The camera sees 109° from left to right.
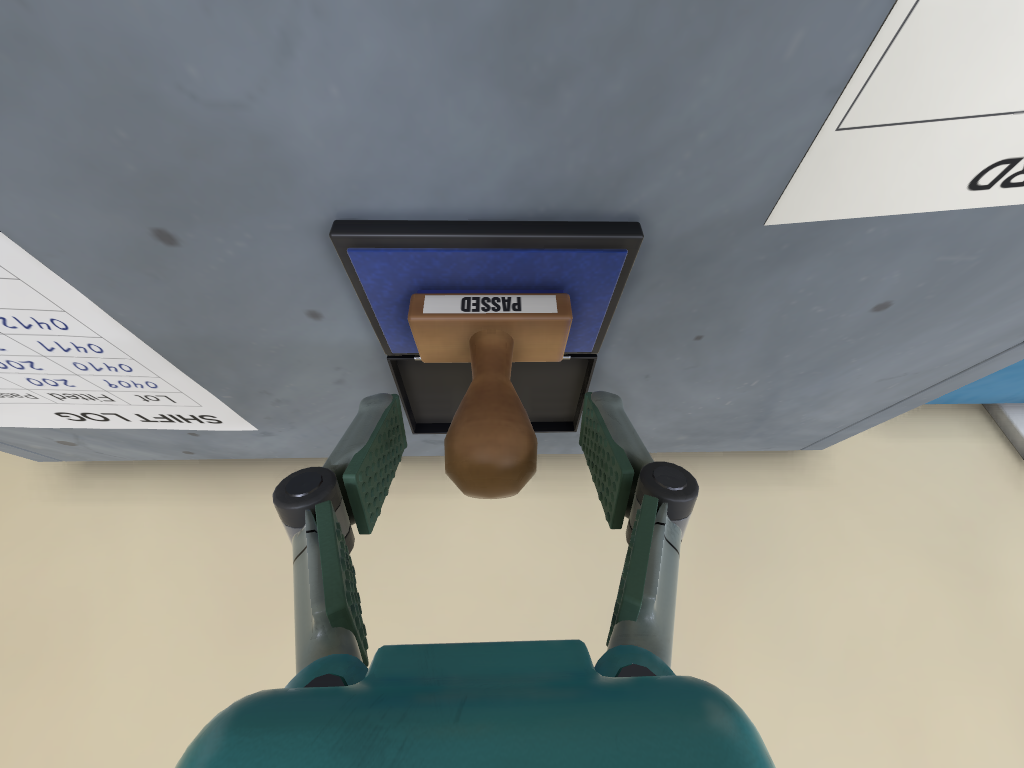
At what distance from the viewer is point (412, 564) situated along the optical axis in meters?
0.321

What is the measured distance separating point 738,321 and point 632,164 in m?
0.110

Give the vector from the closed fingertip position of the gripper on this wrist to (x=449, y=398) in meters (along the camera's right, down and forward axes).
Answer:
(-0.032, -0.009, 0.092)

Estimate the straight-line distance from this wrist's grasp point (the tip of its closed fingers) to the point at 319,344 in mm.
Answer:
117

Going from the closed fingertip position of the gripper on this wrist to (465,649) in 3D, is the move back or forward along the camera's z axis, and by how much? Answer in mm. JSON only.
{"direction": "back", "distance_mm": 81}

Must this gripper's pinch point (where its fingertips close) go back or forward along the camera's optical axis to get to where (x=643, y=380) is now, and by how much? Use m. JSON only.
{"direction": "forward", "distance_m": 0.098}

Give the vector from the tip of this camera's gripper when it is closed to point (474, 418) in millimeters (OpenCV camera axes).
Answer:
(-5, -7, -21)

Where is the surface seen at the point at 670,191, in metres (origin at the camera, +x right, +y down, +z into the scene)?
(0.053, -0.065, 0.123)

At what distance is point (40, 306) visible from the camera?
0.531 ft

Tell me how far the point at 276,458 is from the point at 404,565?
17.2 centimetres

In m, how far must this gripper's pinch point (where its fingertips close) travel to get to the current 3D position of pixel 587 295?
0.068

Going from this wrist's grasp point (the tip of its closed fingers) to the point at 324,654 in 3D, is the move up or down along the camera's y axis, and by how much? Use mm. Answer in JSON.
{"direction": "down", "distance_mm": 32}

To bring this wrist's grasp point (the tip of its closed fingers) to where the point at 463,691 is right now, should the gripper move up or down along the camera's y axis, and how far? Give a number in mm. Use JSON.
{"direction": "down", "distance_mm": 22}

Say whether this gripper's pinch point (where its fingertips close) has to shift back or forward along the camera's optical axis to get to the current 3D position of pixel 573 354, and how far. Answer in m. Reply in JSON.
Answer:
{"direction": "forward", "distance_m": 0.057}

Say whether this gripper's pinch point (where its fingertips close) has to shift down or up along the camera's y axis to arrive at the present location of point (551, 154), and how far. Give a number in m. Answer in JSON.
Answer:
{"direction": "up", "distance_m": 0.088}

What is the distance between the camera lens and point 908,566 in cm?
33.0

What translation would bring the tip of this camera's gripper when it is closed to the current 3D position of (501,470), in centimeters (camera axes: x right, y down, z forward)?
(0.4, 0.8, -2.6)

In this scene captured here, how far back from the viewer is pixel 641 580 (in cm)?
7.3

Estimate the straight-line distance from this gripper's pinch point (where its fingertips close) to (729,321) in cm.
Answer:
13.6

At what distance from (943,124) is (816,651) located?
371 millimetres
